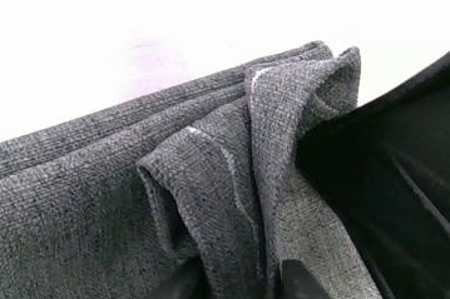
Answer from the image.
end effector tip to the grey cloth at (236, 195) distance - 2.2 cm
